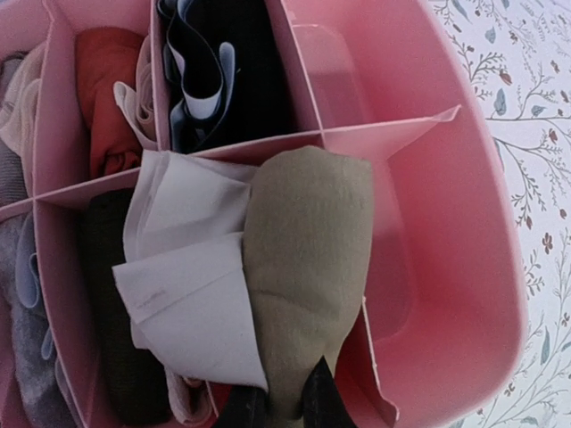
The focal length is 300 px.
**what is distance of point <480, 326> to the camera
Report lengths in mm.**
About 107 mm.

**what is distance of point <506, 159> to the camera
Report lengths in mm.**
About 193 mm.

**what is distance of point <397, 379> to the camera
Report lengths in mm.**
About 116 mm.

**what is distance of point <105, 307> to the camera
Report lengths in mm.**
About 110 mm.

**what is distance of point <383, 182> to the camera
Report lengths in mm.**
About 170 mm.

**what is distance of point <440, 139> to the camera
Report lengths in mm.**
About 121 mm.

